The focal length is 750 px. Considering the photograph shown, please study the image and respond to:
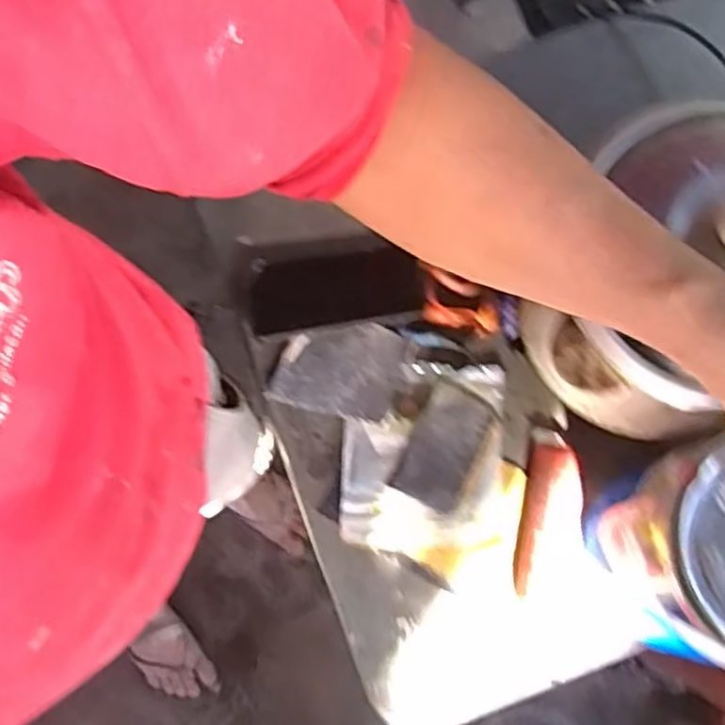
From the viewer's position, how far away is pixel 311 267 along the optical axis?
2.433 ft

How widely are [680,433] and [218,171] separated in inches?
19.98

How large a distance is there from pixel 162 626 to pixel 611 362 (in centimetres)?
104.9

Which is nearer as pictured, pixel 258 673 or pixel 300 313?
pixel 300 313

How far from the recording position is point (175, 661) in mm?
1316

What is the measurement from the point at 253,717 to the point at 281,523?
1.184 feet

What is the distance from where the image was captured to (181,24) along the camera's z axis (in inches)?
8.31

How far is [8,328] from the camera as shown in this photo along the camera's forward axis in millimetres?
255

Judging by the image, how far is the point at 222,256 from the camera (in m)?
0.74

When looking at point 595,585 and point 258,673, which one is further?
point 258,673

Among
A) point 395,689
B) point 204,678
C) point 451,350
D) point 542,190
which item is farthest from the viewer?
point 204,678

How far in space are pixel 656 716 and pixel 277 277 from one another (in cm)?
121.9

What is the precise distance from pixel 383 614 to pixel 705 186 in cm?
44.6

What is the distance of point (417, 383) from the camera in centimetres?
72.6

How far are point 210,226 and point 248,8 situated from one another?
531 millimetres

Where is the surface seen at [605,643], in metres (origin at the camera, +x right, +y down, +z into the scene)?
(0.222, 0.256, 0.686)

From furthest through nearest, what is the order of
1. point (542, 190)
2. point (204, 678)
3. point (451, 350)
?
point (204, 678), point (451, 350), point (542, 190)

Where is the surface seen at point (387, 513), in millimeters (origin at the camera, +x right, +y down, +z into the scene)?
(23, 138, 687)

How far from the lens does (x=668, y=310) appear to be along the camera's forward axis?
13.53 inches

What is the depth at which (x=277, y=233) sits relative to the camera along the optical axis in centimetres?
75.9

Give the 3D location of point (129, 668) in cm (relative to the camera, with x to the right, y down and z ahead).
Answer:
(-40.7, 53.5, 131.2)

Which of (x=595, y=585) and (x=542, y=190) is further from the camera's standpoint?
(x=595, y=585)

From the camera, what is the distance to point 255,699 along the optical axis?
53.71 inches
